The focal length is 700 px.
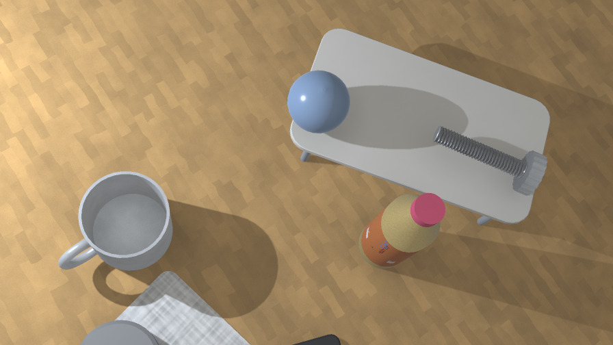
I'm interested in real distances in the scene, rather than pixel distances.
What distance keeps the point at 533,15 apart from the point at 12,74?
667 mm

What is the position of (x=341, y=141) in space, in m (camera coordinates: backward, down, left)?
(-0.770, -0.034, -0.038)

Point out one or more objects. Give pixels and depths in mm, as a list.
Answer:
- ball (319, 101): 710 mm
- bolt (519, 168): 759 mm
- mug (122, 223): 779 mm
- bottle (401, 229): 679 mm

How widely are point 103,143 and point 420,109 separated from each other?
1.200ft

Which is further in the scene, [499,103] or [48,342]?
[499,103]

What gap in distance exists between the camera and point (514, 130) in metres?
0.805

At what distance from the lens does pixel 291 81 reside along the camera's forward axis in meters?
0.863

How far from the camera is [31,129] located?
79.9 centimetres

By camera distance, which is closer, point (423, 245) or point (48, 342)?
point (423, 245)

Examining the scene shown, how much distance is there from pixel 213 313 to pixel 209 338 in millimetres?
27

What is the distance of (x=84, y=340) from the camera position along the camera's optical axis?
71.0 cm

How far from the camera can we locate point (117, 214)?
781 millimetres

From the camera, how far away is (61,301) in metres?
0.750

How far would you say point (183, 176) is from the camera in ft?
2.654

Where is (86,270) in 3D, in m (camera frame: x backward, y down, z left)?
(-0.763, 0.106, 0.240)

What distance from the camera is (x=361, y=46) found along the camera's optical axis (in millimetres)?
808

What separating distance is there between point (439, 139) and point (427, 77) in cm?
9.1

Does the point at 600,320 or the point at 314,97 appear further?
the point at 600,320
